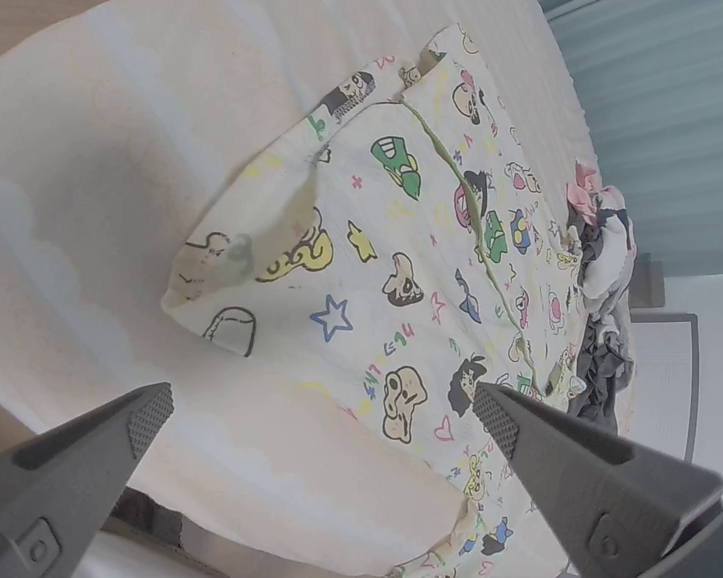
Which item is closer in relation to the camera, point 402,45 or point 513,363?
point 402,45

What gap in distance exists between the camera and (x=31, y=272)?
8.0 centimetres

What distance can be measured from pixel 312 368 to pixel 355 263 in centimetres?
6.2

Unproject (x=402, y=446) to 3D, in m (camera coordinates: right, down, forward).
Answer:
(0.029, 0.107, 0.212)

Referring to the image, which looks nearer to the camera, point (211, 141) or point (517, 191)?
point (211, 141)

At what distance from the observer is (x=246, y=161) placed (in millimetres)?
136

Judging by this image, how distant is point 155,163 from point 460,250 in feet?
0.713

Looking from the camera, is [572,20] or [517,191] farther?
[572,20]

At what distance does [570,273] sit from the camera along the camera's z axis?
1.607 feet

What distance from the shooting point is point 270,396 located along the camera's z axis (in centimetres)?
14.7

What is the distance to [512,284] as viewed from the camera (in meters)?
0.329

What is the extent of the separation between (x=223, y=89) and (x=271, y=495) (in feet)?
0.685

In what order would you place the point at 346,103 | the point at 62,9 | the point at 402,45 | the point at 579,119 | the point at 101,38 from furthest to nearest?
1. the point at 579,119
2. the point at 62,9
3. the point at 402,45
4. the point at 346,103
5. the point at 101,38

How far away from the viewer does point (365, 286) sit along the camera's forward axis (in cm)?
18.6

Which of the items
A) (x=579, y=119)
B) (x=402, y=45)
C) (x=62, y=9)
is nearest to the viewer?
(x=402, y=45)

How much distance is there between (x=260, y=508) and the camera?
6.05 inches

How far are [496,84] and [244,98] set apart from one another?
397mm

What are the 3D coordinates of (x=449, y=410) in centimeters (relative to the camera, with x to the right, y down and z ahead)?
(7.1, 9.8, 25.2)

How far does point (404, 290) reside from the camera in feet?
0.684

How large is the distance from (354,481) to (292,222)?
15.8cm

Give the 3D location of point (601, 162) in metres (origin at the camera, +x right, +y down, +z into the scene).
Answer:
(1.262, -0.592, 1.371)

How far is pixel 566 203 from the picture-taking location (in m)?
0.593

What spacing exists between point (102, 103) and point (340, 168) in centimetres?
12.3
